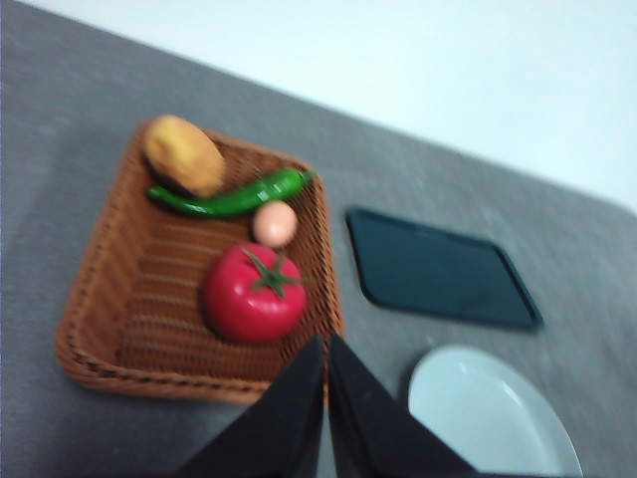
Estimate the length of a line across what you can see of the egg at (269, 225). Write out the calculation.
Real span ≈ 4.4 cm
Edges: (252, 225), (297, 225)
Apparent span = 297 - 252 = 45 px
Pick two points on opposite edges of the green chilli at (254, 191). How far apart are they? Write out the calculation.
Real span ≈ 14.3 cm
Edges: (168, 204), (305, 185)
Apparent span = sqrt((305 - 168)^2 + (204 - 185)^2) = 138 px
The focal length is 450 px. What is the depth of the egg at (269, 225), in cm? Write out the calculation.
Depth = focal length * real span / apparent span = 450 * 4.4 / 45 = 44.0 cm
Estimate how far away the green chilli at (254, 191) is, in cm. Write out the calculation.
Depth = focal length * real span / apparent span = 450 * 14.3 / 138 = 46.6 cm
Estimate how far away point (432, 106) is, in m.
0.820
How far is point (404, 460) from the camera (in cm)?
6.9
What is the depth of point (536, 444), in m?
0.451
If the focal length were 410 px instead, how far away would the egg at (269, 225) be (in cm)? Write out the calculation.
Depth = focal length * real span / apparent span = 410 * 4.4 / 45 = 40.1 cm
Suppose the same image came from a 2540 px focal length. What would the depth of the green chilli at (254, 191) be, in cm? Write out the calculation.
Depth = focal length * real span / apparent span = 2540 * 14.3 / 138 = 263.2 cm
